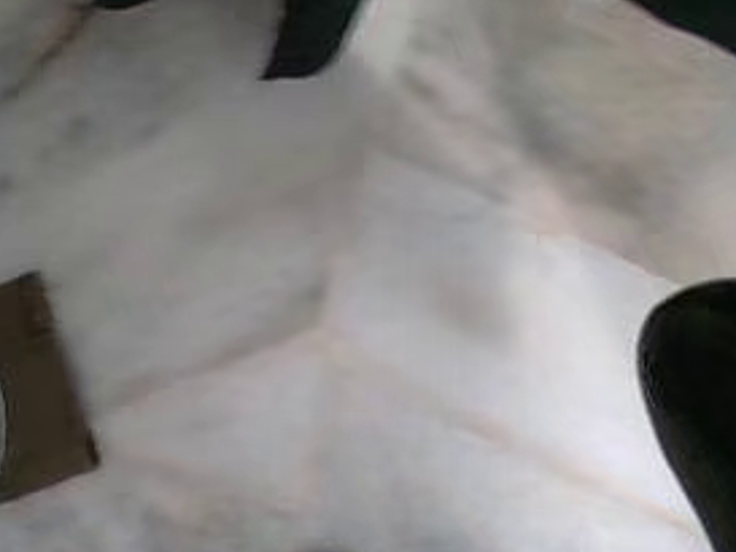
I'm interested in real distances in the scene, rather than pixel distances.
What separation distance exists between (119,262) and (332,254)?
0.13m

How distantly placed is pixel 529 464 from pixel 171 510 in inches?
8.01

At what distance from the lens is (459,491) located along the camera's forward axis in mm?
613

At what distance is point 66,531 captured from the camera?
614 mm

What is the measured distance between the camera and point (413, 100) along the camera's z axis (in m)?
0.64

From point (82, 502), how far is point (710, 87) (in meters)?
0.42

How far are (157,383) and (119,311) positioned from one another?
0.05 metres

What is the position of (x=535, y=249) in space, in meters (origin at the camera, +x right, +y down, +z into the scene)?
(0.092, -0.014, 0.631)

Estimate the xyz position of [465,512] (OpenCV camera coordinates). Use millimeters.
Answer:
(54, 132, 612)

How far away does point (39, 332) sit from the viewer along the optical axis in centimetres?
62.5

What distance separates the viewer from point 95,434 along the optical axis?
2.036 ft

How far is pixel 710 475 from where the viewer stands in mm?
95

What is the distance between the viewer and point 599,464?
2.016ft

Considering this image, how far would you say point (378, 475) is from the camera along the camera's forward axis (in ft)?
2.02

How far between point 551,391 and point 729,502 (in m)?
0.54

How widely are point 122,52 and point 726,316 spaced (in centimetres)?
60.0

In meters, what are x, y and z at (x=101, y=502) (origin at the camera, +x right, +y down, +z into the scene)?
(-0.155, 0.132, 0.616)

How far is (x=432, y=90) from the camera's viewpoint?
64.3 cm
